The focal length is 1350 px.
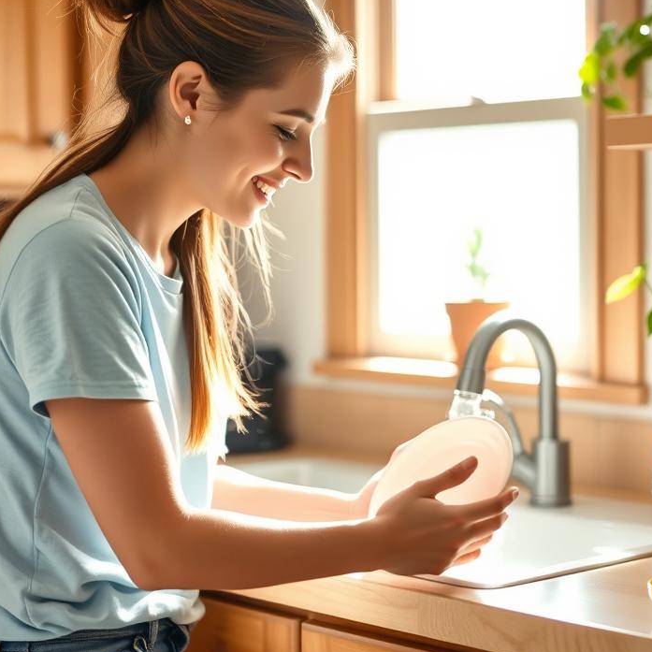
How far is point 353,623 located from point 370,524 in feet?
1.48

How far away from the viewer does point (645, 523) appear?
2051 mm

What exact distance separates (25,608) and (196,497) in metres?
0.28

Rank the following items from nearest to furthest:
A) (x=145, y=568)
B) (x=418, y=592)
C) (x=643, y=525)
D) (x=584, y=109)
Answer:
(x=145, y=568) < (x=418, y=592) < (x=643, y=525) < (x=584, y=109)

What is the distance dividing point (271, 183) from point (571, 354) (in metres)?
1.10

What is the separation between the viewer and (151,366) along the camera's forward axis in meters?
1.50

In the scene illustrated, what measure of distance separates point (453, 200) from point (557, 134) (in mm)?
286

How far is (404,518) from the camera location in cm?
142

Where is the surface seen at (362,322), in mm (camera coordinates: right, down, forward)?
(76, -8, 2833)

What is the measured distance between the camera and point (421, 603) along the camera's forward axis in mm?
1655

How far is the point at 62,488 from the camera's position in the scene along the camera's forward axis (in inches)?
56.7

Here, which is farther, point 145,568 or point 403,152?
point 403,152

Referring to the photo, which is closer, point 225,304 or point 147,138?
point 147,138

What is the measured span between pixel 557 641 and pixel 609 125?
2.66 ft

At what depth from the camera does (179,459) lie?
157 centimetres

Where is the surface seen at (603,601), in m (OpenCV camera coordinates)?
(0.33, 0.32, 1.59)

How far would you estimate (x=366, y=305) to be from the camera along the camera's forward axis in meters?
2.84

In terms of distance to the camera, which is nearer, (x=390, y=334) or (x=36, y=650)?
(x=36, y=650)

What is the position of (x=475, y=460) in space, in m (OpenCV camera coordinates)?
(0.16, 0.14, 1.42)

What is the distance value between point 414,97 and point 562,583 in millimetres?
1359

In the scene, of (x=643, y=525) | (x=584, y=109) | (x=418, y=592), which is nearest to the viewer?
(x=418, y=592)

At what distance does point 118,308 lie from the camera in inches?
52.9

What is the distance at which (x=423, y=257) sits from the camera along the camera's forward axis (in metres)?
2.79
